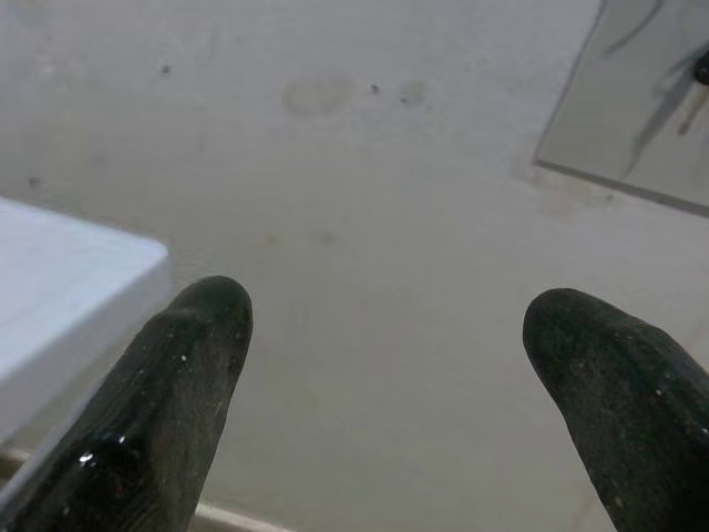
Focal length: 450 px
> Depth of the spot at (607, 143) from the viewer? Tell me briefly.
476 mm from the camera.
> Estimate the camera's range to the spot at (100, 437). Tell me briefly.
56 mm from the camera.
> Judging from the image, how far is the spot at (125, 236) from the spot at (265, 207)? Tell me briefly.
193 mm
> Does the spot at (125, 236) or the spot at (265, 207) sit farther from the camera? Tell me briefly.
The spot at (265, 207), I'd say.
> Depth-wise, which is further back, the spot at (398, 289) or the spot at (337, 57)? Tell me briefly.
The spot at (398, 289).
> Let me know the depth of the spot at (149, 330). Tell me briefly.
Maybe 74 mm.
